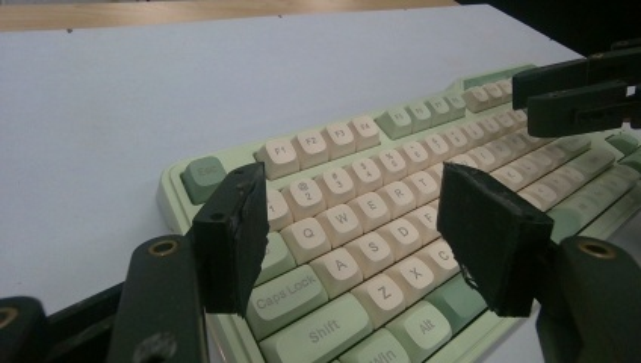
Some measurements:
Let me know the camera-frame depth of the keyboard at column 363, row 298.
Approx. 13.2 centimeters
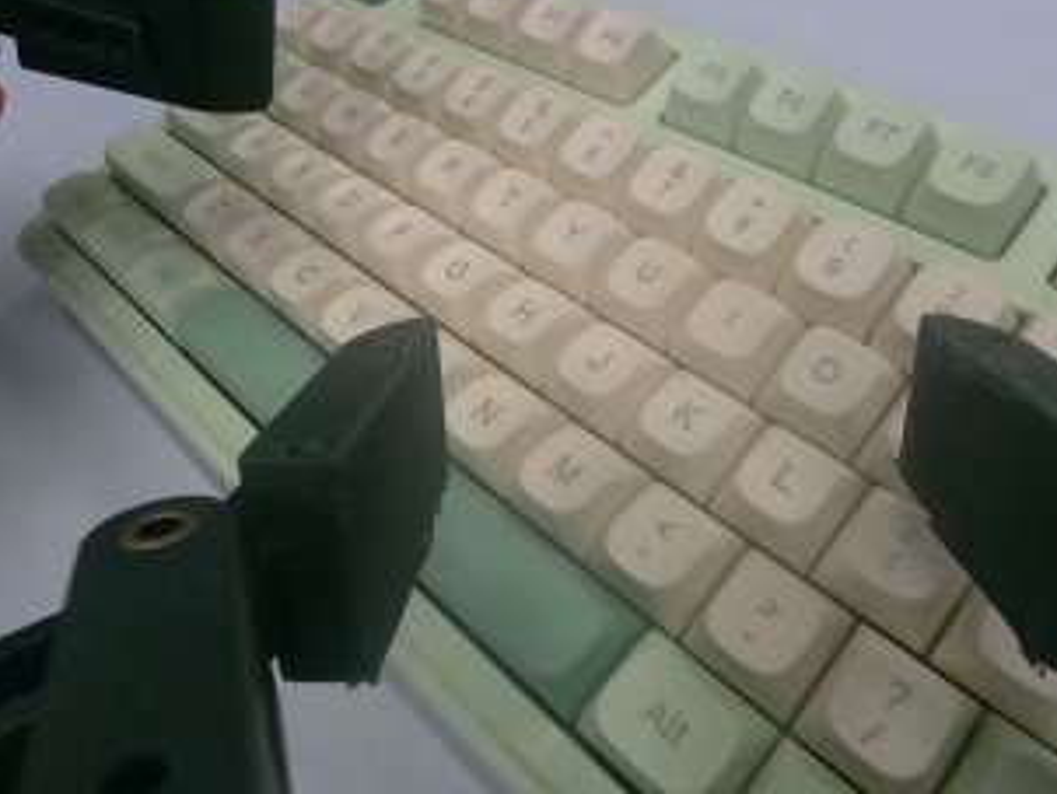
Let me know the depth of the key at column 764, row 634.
Approx. 10.2 centimeters
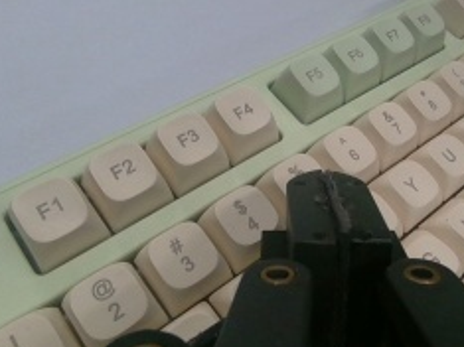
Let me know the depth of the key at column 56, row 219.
Approx. 9.9 centimeters
